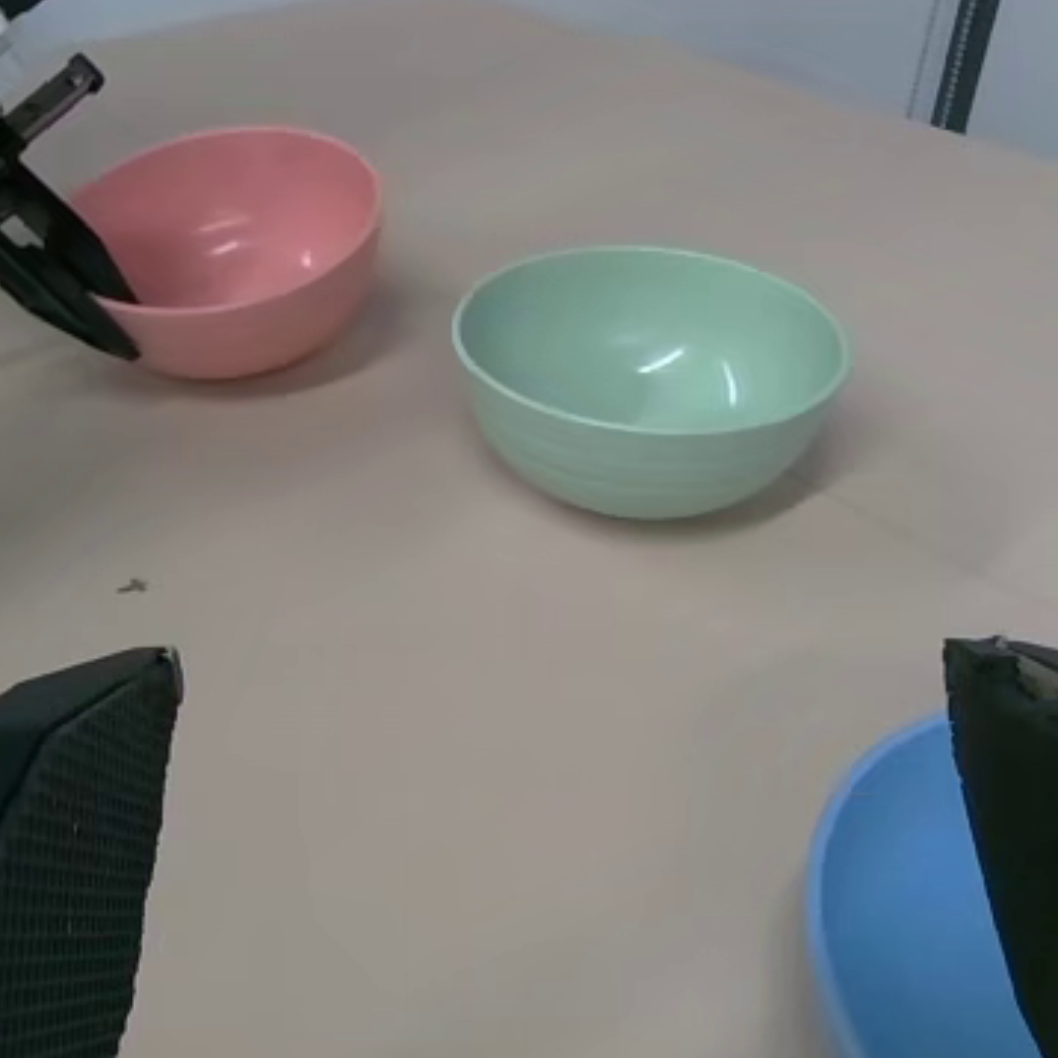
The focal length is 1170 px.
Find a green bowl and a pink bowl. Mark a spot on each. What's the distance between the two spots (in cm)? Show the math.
Green bowl: pixel (645, 379), depth: about 43.6 cm
Pink bowl: pixel (240, 231), depth: about 50.0 cm
Offset across the image: about 17.9 cm
Depth offset = 50.0 - 43.6 = 6.4 cm
Straight-line distance = sqrt(offset across the image^2 + depth offset^2) = sqrt(17.9^2 + 6.4^2) = 19.0 cm
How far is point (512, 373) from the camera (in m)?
0.41
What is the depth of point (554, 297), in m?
0.42
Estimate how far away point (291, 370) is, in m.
0.46
